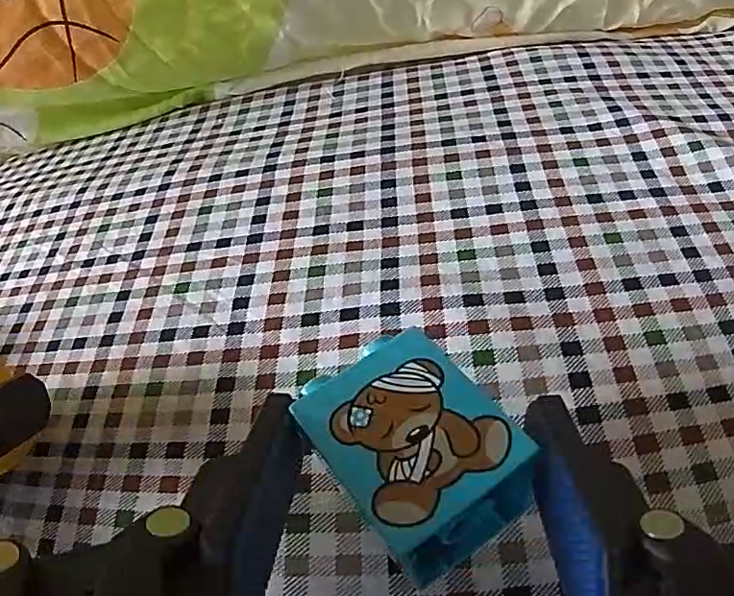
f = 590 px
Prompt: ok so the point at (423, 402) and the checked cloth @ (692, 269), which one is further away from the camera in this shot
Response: The checked cloth @ (692, 269).

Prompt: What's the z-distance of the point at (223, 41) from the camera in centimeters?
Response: 28.9 cm.

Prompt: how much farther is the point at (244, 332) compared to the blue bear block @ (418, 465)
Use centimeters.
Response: 10.3 cm.

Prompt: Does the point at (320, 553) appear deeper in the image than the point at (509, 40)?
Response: Nope.

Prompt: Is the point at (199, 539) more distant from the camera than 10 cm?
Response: Nope.

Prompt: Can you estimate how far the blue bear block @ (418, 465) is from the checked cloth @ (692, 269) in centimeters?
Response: 13.8 cm.

